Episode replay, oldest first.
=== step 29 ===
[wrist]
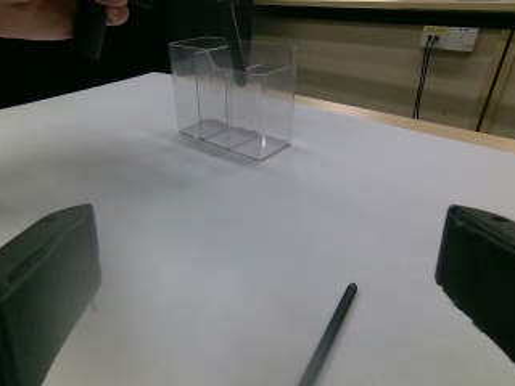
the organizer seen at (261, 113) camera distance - 32.1 cm
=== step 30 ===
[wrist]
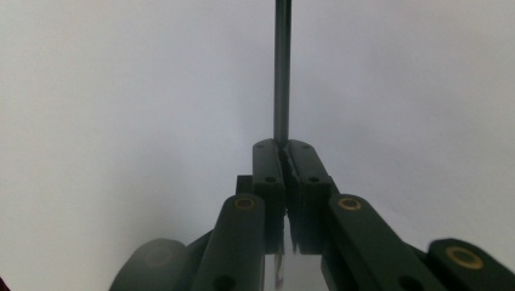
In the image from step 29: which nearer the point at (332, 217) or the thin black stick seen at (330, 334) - the thin black stick seen at (330, 334)
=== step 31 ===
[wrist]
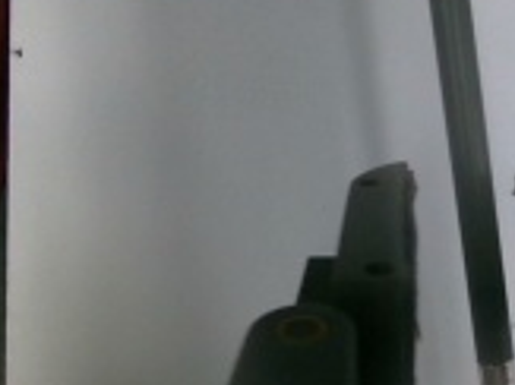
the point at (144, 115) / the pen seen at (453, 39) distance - 9.3 cm
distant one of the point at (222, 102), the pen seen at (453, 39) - the point at (222, 102)
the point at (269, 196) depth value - 16.5 cm
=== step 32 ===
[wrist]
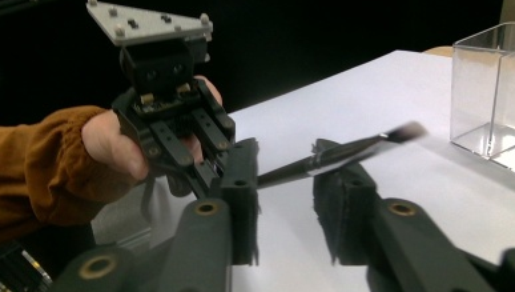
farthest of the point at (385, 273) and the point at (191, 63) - the point at (191, 63)
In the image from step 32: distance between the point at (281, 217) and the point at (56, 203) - 21.1 cm
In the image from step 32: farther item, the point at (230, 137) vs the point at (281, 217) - the point at (281, 217)
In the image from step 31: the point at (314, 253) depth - 16.2 cm
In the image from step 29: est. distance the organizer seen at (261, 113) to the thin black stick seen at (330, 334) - 20.4 cm
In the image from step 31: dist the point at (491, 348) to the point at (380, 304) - 2.0 cm
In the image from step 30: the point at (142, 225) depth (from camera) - 15.2 cm
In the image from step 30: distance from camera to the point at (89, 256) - 15.3 cm
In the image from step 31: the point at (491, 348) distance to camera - 8.5 cm
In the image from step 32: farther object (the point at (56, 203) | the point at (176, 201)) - the point at (176, 201)
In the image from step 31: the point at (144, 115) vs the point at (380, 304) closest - the point at (380, 304)
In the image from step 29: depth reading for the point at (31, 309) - 5.8 cm
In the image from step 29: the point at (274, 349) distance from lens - 17.3 cm
